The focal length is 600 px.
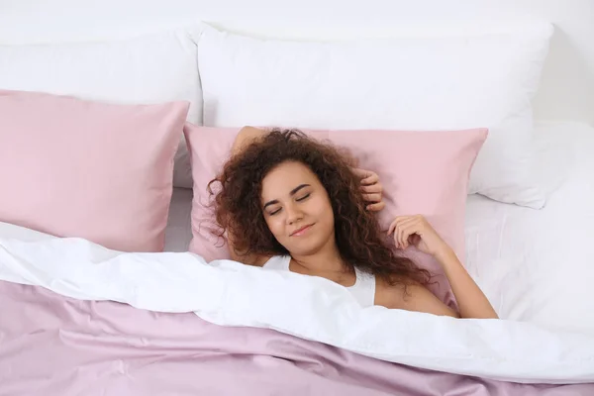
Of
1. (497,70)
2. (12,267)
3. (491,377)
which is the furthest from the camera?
(497,70)

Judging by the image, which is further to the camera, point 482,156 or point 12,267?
point 482,156

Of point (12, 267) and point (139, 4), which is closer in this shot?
point (12, 267)

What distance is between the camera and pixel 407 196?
1.35 m

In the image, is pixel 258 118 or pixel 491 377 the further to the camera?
pixel 258 118

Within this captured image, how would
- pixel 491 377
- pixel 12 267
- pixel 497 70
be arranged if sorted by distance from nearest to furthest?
pixel 491 377 → pixel 12 267 → pixel 497 70

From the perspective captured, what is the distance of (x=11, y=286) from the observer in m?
1.23

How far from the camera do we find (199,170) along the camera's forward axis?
1462mm

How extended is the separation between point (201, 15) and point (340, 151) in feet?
1.94

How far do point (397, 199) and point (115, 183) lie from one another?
25.1 inches

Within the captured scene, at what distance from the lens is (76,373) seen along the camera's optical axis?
1.08 metres

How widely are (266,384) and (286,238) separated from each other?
1.17 ft

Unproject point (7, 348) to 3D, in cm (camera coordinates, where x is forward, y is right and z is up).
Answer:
(112, -54, -28)

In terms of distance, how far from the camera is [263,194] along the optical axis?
1.30 meters

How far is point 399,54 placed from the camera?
4.91 ft

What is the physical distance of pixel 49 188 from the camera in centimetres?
136

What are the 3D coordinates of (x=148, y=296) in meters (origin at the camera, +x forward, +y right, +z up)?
(1.14, -0.28, -0.19)

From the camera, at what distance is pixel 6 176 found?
1.37m

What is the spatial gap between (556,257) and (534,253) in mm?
49

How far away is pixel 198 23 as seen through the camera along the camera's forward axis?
165cm

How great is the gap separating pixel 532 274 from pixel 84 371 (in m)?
0.95

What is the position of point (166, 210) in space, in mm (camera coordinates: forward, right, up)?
(1445, -311, -30)
